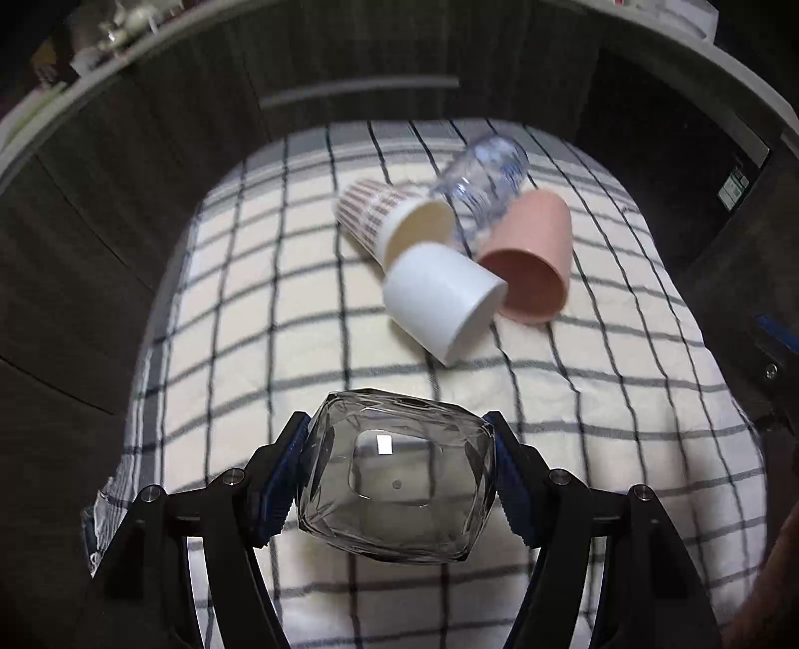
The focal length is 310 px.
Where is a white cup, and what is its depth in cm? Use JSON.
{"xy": [439, 296], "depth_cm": 17.4}
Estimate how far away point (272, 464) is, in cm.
7.8
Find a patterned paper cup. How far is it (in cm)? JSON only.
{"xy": [389, 219], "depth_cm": 20.1}
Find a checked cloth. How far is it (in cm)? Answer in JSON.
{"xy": [275, 318], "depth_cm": 24.0}
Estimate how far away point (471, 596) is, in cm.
14.5
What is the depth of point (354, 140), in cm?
36.0
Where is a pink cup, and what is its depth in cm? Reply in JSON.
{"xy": [528, 248], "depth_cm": 17.5}
